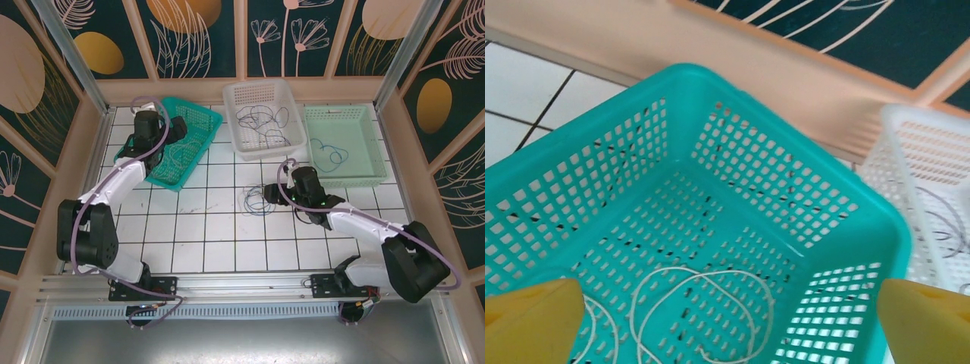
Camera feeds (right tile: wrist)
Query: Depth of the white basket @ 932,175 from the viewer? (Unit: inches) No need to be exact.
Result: 17in from the camera.
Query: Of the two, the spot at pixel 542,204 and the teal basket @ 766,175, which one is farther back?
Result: The teal basket @ 766,175 is the more distant one.
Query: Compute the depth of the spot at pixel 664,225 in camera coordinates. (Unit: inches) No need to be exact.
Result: Roughly 12in from the viewpoint.
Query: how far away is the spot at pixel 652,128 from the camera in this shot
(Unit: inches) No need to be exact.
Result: The camera is 11in from the spot at pixel 652,128.
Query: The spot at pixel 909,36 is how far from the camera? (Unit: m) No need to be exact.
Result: Around 0.32m.
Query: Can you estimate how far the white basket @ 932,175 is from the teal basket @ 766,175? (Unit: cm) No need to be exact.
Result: They're about 29cm apart.
